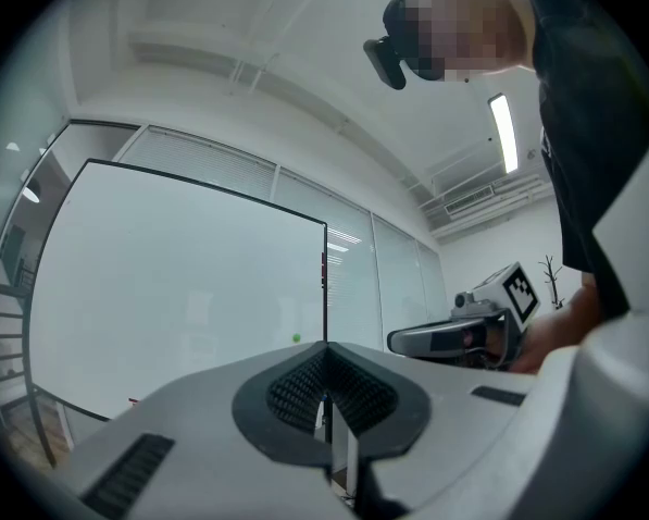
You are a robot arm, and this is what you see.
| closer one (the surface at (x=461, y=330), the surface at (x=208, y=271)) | The surface at (x=461, y=330). |
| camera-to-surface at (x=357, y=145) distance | 2.2 m. |
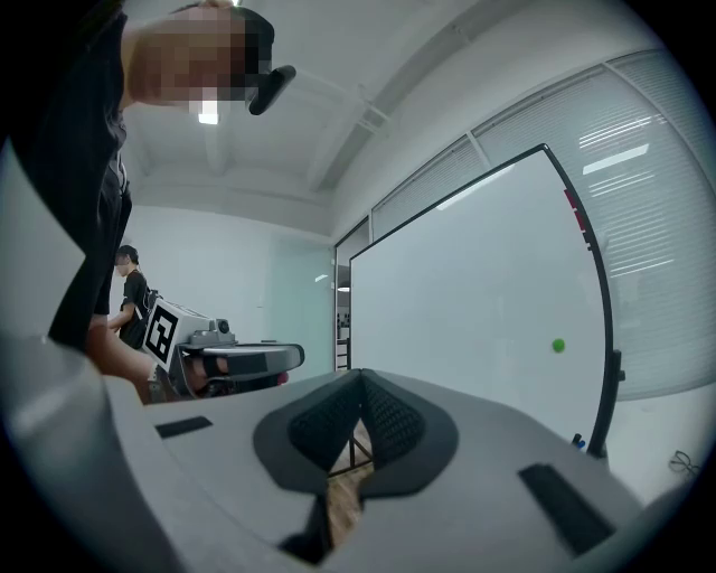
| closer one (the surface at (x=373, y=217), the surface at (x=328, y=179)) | The surface at (x=373, y=217). |
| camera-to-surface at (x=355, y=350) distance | 1.1 m. |
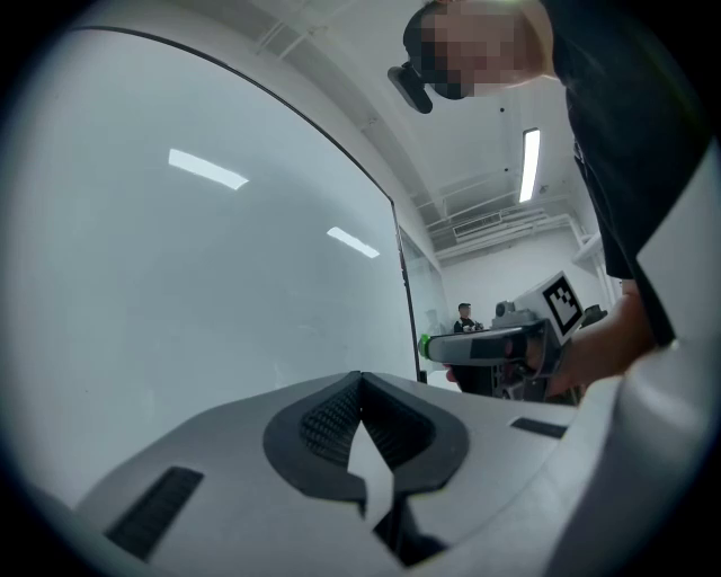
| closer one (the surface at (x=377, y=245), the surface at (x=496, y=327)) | The surface at (x=496, y=327). |
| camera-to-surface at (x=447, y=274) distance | 3.5 m. |
